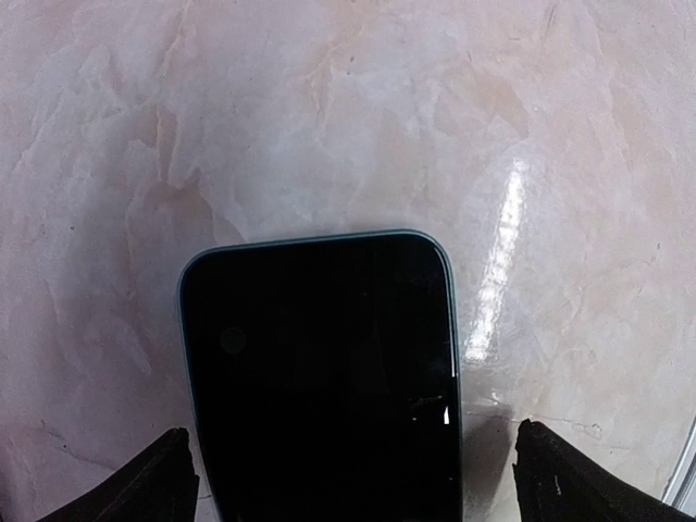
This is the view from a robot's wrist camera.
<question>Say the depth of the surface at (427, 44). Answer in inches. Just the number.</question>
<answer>4.0</answer>
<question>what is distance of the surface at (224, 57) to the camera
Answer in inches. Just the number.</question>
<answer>4.0</answer>
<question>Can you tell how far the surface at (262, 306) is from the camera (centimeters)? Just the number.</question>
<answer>9.4</answer>
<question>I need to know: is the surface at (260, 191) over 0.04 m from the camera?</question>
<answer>yes</answer>
